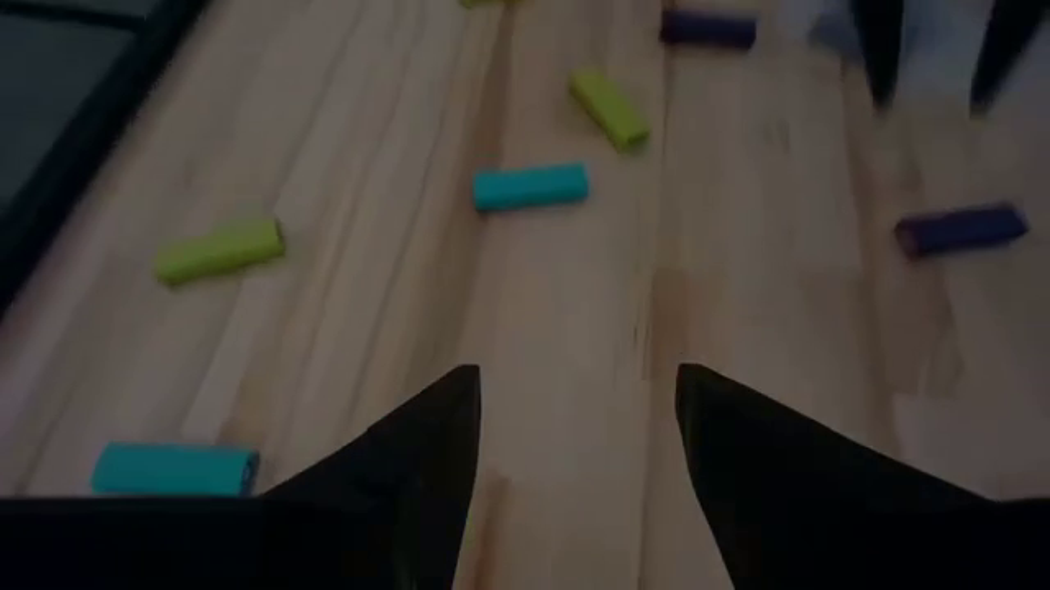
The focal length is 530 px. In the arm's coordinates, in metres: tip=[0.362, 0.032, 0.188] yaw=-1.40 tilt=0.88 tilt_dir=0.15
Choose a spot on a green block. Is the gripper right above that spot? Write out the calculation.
Green block: at (246, 243)
Where the gripper would land: (541, 524)
Offset right in the image ~ -0.181 m
Offset up in the image ~ 0.158 m
Image right, in the arm's axes = (cos(yaw), sin(yaw)) = (cos(-1.40), sin(-1.40)) = (0.170, -0.985)
Image up, in the arm's axes = (-sin(yaw), cos(yaw)) = (0.985, 0.170)
Move = offset right * image right + offset up * image up = -0.181 * (0.170, -0.985) + 0.158 * (0.985, 0.170) = (0.125, 0.205) m
Target = tip + move = (0.362, 0.032) + (0.125, 0.205) = (0.487, 0.237) m
Length of the move = sqrt(0.125**2 + 0.205**2) = 0.240 m
Lined up (within 0.02 m)? 0.240 >= 0.02, so no
